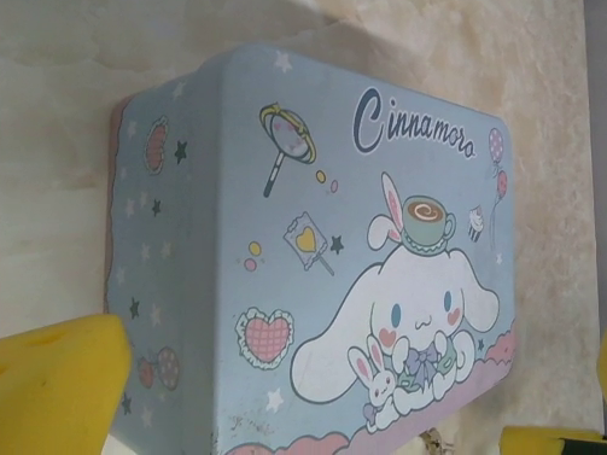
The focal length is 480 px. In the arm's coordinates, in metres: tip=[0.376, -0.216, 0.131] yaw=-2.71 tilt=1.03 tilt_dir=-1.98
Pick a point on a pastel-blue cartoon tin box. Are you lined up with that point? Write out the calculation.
Pastel-blue cartoon tin box: at (310, 264)
Spot straight below the gripper: (238, 320)
Gap right in the image ~ 0.024 m
Gap up in the image ~ 0.013 m
Image right, in the arm's axes = (cos(yaw), sin(yaw)) = (cos(-2.71), sin(-2.71)) = (-0.908, -0.418)
Image up, in the arm's axes = (-sin(yaw), cos(yaw)) = (0.418, -0.908)
Move = gap right * image right + gap up * image up = 0.024 * (-0.908, -0.418) + 0.013 * (0.418, -0.908) = (-0.016, -0.022) m
New position = tip + move = (0.376, -0.216) + (-0.016, -0.022) = (0.360, -0.238) m
Length of the move = sqrt((-0.016)**2 + (-0.022)**2) = 0.027 m
Lined up (within 0.02 m)? 0.027 >= 0.02, so no
